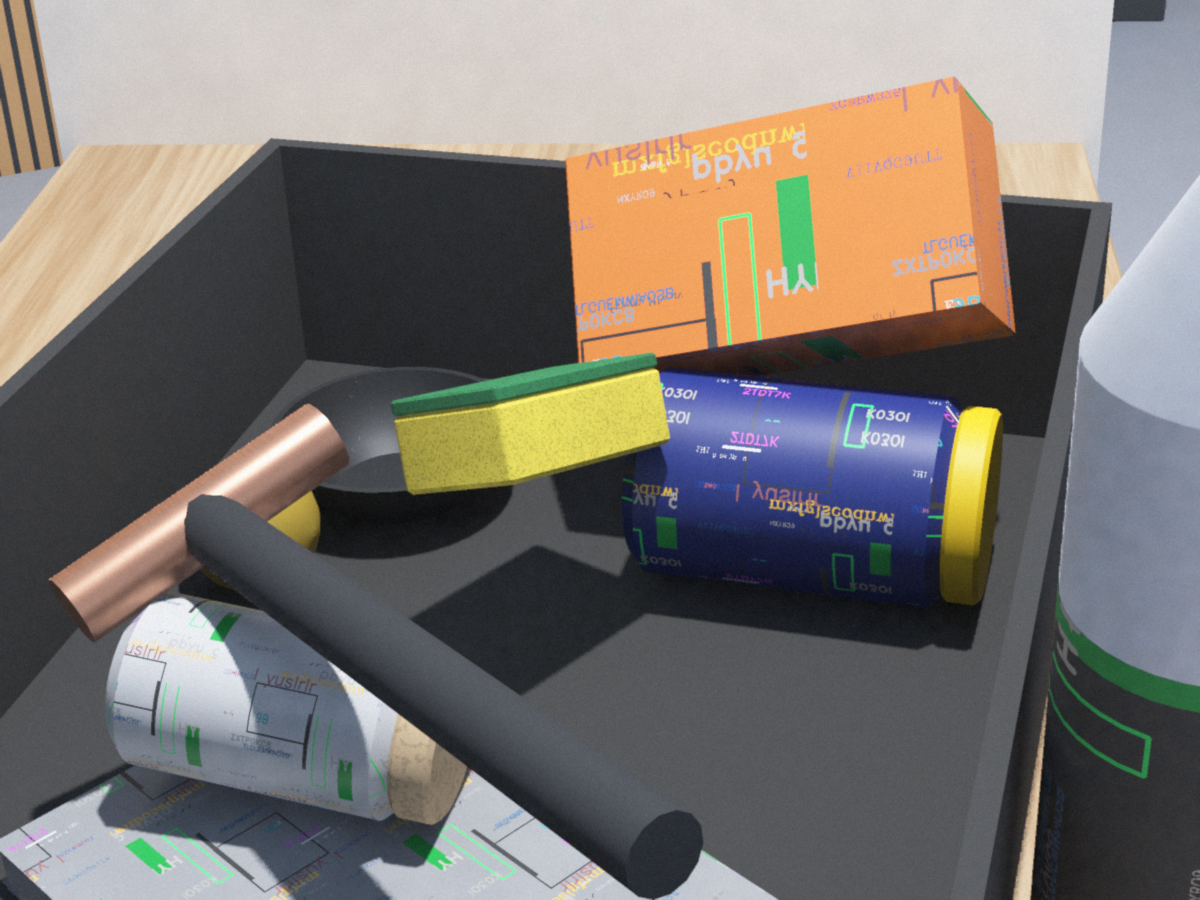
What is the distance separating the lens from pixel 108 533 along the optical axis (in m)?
0.877

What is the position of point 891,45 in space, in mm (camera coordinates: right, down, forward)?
(176, -244, 1252)

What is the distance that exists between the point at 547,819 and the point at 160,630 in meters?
0.212

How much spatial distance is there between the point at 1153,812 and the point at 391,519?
1.347 feet

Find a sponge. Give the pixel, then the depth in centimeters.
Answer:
(530, 424), 75.8 centimeters

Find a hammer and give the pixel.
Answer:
(380,650)

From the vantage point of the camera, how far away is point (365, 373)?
970 millimetres

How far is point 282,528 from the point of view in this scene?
33.39 inches

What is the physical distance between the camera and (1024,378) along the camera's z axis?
950 millimetres

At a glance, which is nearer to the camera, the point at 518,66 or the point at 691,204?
the point at 691,204

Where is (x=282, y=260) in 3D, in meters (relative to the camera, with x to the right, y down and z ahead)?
(-0.156, -0.093, 1.017)

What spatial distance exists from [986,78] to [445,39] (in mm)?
331

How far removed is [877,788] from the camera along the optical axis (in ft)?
2.472

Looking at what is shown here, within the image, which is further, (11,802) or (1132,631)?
(11,802)

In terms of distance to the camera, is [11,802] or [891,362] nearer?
[11,802]

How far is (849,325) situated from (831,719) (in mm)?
155

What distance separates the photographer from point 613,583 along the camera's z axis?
874 millimetres

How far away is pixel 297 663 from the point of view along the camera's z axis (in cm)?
69.6

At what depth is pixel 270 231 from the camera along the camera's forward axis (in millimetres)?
1000
